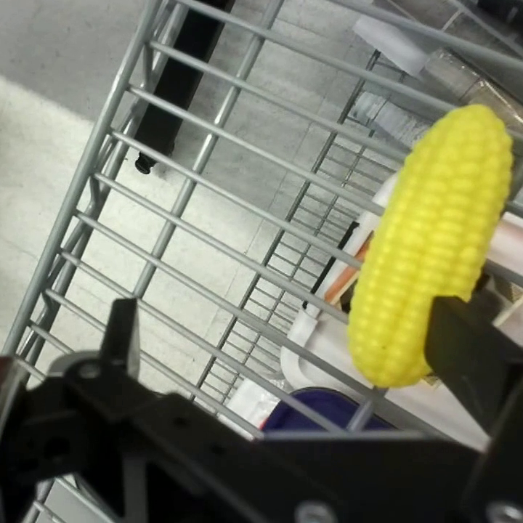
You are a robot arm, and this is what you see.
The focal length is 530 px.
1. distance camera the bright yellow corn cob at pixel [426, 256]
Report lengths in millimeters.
Somewhere near 158 mm.
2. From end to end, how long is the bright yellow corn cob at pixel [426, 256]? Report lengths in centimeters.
Somewhere around 9.2 cm.
